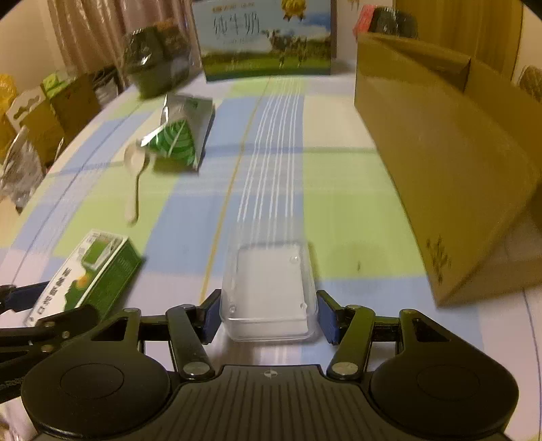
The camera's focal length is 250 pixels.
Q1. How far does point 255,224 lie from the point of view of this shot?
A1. about 22.4cm

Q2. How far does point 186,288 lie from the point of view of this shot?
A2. about 19.1cm

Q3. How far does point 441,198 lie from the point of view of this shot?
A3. about 14.9cm

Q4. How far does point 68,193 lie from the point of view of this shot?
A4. about 29.7cm

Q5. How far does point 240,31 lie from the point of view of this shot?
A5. about 38.0cm

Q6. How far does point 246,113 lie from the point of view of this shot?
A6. about 36.3cm

